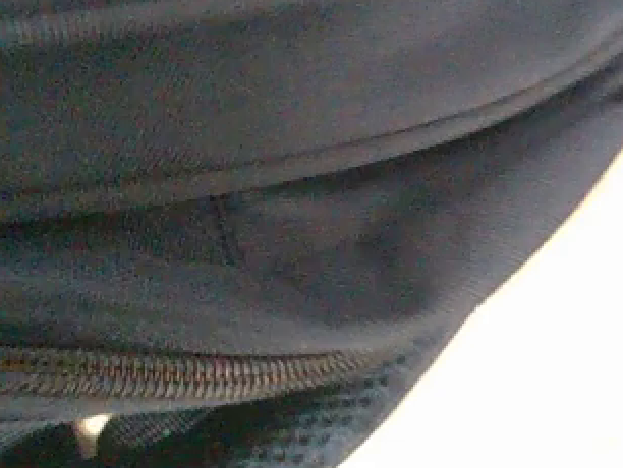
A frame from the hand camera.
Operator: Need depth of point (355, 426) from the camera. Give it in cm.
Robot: About 15.4 centimeters.
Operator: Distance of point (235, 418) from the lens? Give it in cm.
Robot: About 15.3 centimeters.
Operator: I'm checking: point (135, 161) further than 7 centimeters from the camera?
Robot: Yes.
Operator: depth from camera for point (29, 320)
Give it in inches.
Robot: About 4.7 inches.
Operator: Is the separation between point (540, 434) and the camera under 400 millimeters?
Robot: Yes.
